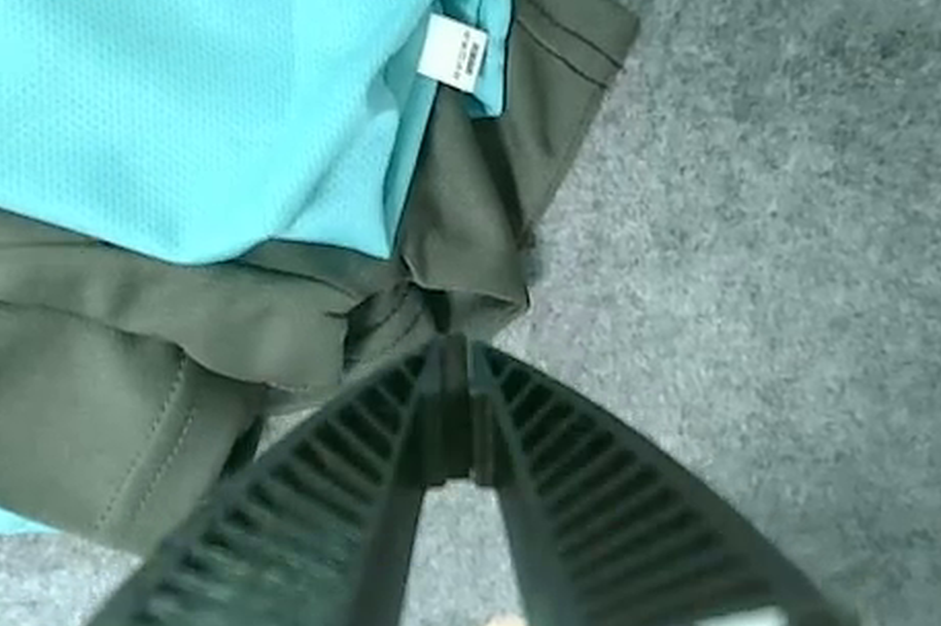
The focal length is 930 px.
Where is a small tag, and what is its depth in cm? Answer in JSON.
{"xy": [454, 48], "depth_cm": 19.4}
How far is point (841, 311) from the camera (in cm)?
22.3
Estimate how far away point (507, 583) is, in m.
0.24
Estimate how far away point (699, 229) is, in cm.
22.1
